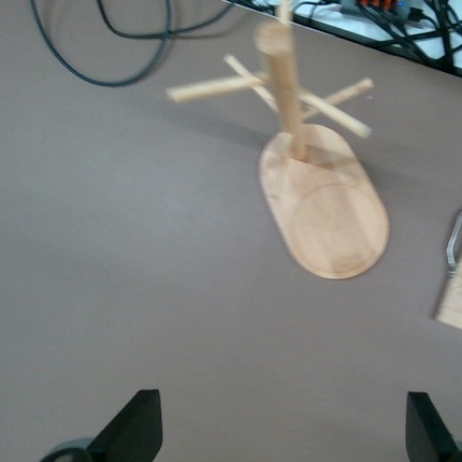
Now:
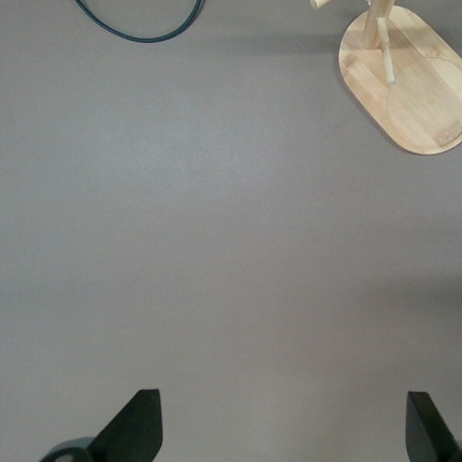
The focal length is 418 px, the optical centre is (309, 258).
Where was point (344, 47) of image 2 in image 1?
[271, 149]
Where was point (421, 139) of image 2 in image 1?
[318, 259]
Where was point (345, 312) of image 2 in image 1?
[189, 410]
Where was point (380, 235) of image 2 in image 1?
[250, 342]
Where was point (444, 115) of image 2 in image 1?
[347, 244]
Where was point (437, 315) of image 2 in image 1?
[284, 447]
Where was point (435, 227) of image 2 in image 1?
[308, 352]
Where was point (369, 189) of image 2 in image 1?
[253, 291]
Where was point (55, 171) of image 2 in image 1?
out of view
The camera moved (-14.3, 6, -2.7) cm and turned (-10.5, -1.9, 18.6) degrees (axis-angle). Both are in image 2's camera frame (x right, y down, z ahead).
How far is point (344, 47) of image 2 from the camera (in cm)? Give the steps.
Same point in image 1: (271, 149)
Lens distortion: small
With the camera's turn undone = (271, 149) rotated by (10.5, 1.9, -18.6) degrees = (235, 81)
Shift in x = 235 − 344 = -109 px
Pixels from centre = 235 − 309 = -74 px
Depth = (focal length × move right − pixels from centre × move ahead) ÷ shift = (418 × (-14.3) − (-74) × (-2.7)) ÷ (-109) = (-5977.4 − 199.8) ÷ (-109) = -6177.2 ÷ (-109) = 56.7 cm
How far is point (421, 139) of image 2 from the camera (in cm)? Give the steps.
Same point in image 1: (318, 259)
Lens distortion: small
With the camera's turn undone = (318, 259) rotated by (10.5, 1.9, -18.6) degrees = (319, 178)
Shift in x = 319 − 421 = -102 px
Pixels from centre = 319 − 309 = 10 px
Depth = (focal length × move right − pixels from centre × move ahead) ÷ shift = (418 × (-14.3) − 10 × (-2.7)) ÷ (-102) = (-5977.4 − (-27)) ÷ (-102) = -5950.4 ÷ (-102) = 58.3 cm
